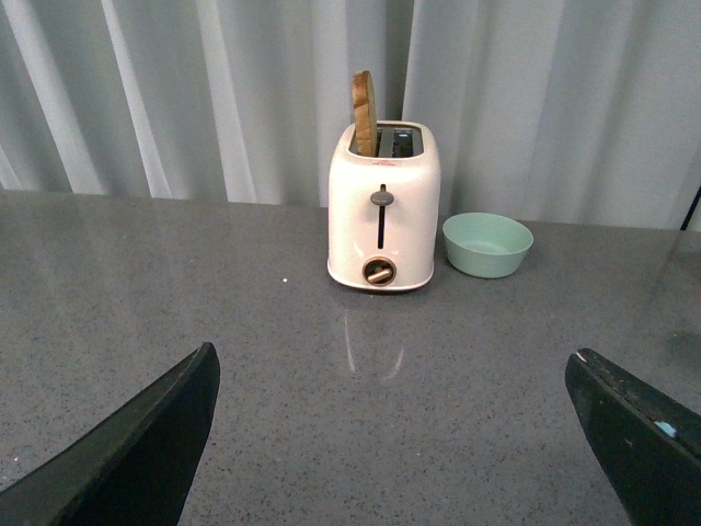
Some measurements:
is point x=574, y=78 nearer to camera compared to point x=279, y=134
yes
Between point x=517, y=247 and point x=685, y=16, what's the distance? In m, please. Digits only.
0.360
Compute the depth of point x=500, y=24 in camera coordinates. In m, please. Digits only.
0.584
What depth would a depth sensor at the camera report for point x=685, y=16? In m, please. Digits only.
0.563
How far from the camera would you say point x=517, y=247 is? In m, please. Digits only.
0.603
Point x=537, y=284 is how far from the camera? In m, please. Digits only.
0.570
